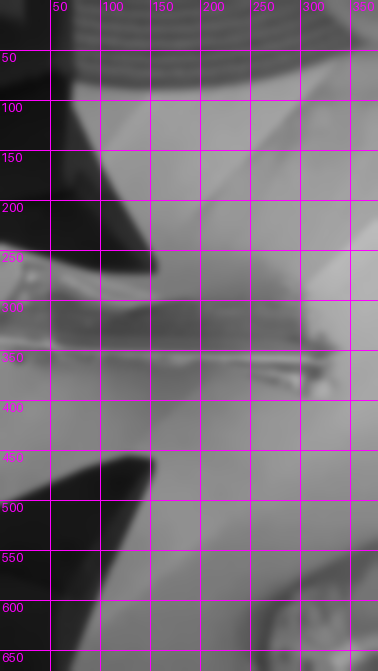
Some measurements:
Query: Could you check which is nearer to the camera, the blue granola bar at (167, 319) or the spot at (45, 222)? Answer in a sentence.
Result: Comparing how far the blue granola bar at (167, 319) and the spot at (45, 222) are from the camera, the nearer is the spot at (45, 222).
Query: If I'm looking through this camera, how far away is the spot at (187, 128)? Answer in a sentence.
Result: The spot at (187, 128) appears at a camera distance of 12.9 cm.
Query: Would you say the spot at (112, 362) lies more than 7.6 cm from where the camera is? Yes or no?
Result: yes
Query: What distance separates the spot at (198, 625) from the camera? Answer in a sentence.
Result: The estimated depth of the spot at (198, 625) from the camera is 13.6 cm.
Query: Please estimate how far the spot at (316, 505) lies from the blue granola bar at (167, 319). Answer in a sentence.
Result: The straight-line distance between the spot at (316, 505) and the blue granola bar at (167, 319) is 9.2 cm.
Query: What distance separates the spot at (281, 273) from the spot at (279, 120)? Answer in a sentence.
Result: As the crow flies, the spot at (281, 273) to the spot at (279, 120) is 5.6 cm.
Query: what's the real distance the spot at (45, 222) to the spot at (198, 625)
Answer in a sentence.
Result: Measured point to point, the spot at (45, 222) and the spot at (198, 625) are 16.0 cm apart.
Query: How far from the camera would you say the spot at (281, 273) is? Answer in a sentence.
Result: The z-distance from the camera to the spot at (281, 273) is 12.5 cm.
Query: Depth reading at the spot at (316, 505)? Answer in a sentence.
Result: The range from the camera to the spot at (316, 505) is 12.6 cm.
